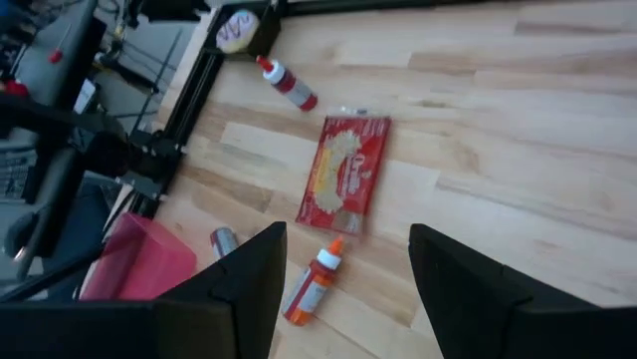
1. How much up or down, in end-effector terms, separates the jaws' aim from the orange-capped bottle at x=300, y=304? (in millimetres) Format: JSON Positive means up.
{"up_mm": -219}
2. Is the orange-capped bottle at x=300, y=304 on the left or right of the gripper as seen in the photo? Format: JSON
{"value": "left"}
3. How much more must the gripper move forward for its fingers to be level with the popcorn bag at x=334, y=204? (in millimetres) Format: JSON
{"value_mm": 290}
